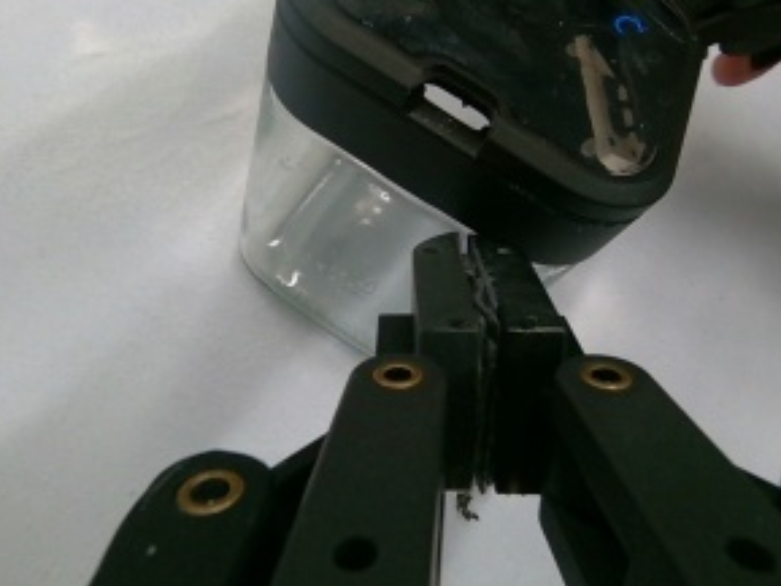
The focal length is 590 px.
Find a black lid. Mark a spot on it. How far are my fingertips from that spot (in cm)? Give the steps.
Where the fingertips would meet: pixel (457, 286), depth ≈ 11.2 cm
Black lid: pixel (539, 33), depth ≈ 10.4 cm
Forward = object depth - fingertip depth = 10.4 - 11.2 = -0.8 cm
Right of the fingertips ≈ 1.4 cm
Down from the fingertips ≈ -4.5 cm
Distance = sqrt(forward^2 + right^2 + down^2) = sqrt((-0.8)^2 + 1.4^2 + (-4.5)^2) = 4.8 cm
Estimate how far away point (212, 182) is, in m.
0.17
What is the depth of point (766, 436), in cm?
19.1
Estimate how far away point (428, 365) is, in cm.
7.6
